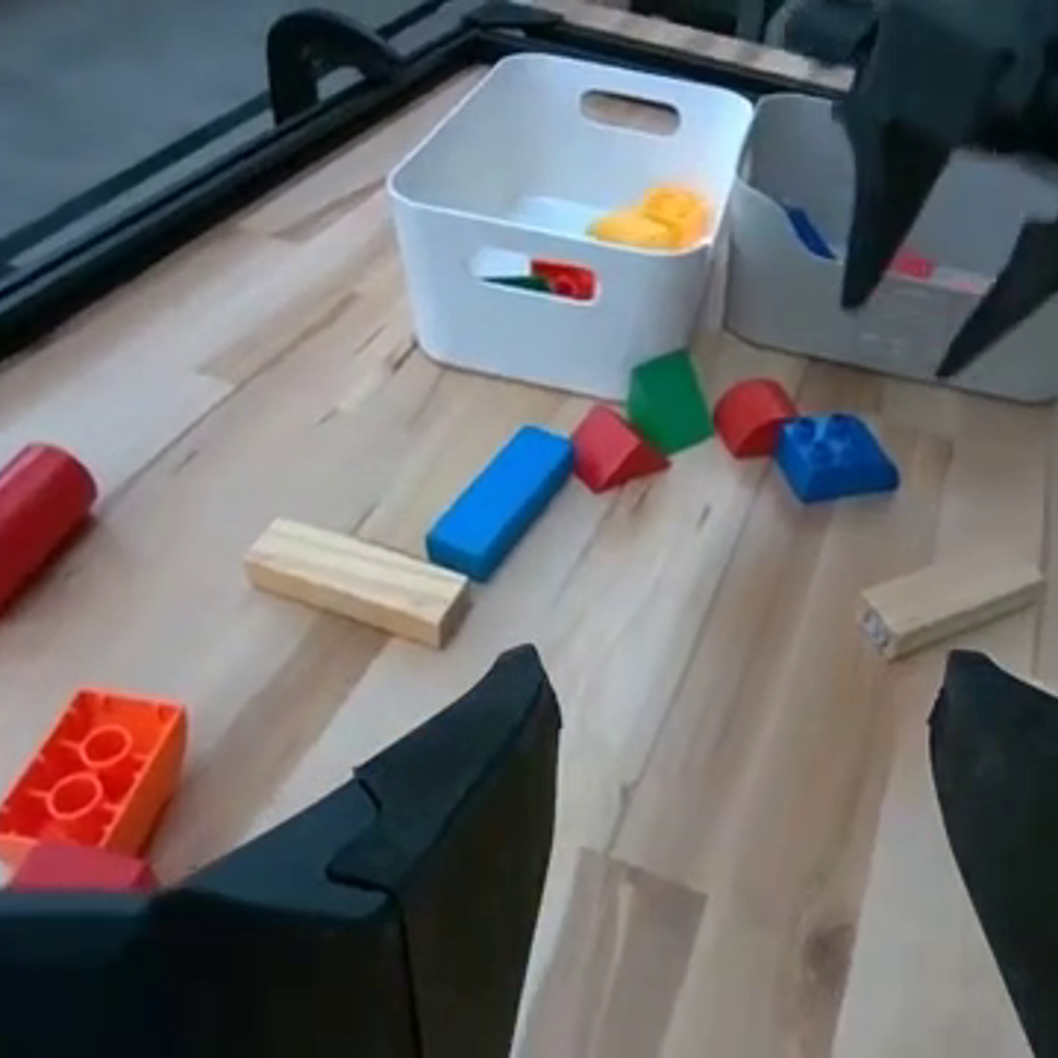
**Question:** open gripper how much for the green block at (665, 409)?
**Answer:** 3.4 centimetres.

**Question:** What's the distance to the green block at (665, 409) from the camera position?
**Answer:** 41.8 centimetres.

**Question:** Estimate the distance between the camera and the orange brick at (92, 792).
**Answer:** 26.2 centimetres.

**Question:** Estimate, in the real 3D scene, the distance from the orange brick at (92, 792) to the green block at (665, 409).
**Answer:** 25.7 centimetres.

